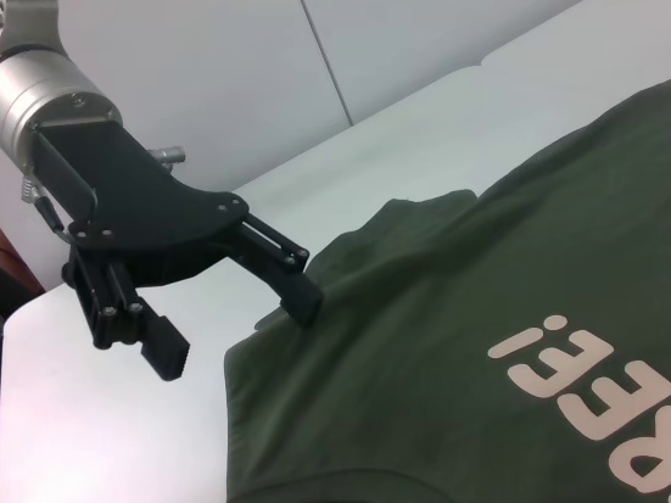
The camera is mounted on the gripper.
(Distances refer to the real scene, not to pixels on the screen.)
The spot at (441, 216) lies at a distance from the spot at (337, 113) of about 300 mm.
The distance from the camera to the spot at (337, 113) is 850 mm.
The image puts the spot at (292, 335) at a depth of 513 mm.
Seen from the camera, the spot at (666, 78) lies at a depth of 640 mm.
